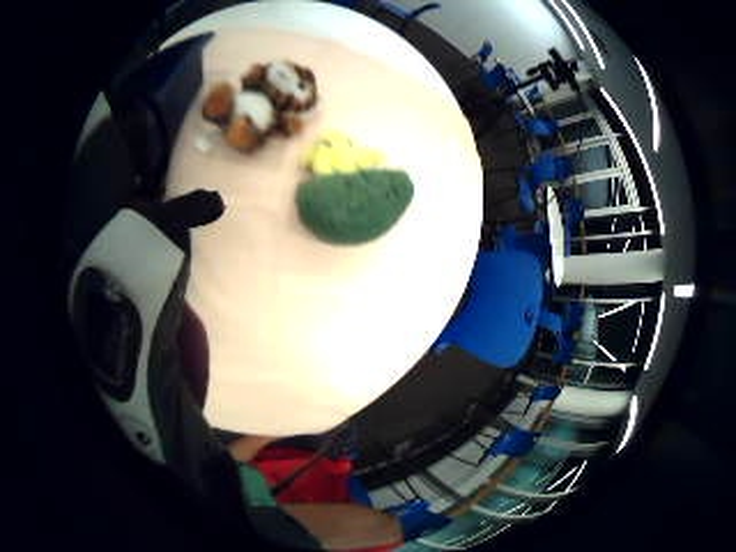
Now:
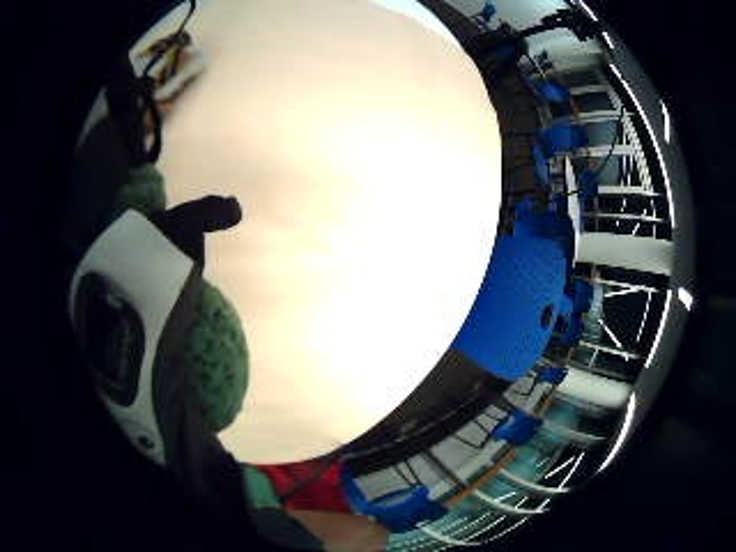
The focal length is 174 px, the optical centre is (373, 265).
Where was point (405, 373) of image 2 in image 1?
[423, 328]
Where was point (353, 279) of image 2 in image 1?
[398, 253]
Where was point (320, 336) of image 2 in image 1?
[379, 284]
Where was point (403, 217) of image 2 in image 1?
[423, 224]
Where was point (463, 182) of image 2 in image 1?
[454, 208]
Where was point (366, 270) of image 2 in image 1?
[405, 250]
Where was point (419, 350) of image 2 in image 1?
[431, 311]
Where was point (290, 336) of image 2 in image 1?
[364, 281]
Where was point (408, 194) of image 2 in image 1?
[425, 213]
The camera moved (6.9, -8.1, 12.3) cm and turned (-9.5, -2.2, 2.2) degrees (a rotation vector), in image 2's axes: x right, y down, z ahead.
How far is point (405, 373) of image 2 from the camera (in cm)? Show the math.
Same point in image 1: (423, 328)
Lens distortion: too large to triangulate
Depth by eye: about 20.7 cm
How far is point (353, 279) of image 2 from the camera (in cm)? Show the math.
Same point in image 1: (398, 253)
Lens distortion: small
Corrected for the turn = (398, 253) rotated by (9.5, 2.2, -2.2) degrees = (405, 222)
Disparity in y = 222 - 279 = -57 px
Pixels from centre = 222 - 265 = -43 px
Depth = (focal length * move down - pixels from centre * move ahead) / disparity = (174 * (-8.1) - (-43) * 12.3) / (-57) = (-1409.4 - (-528.9)) / (-57) = -880.5 / (-57) = 15.4 cm
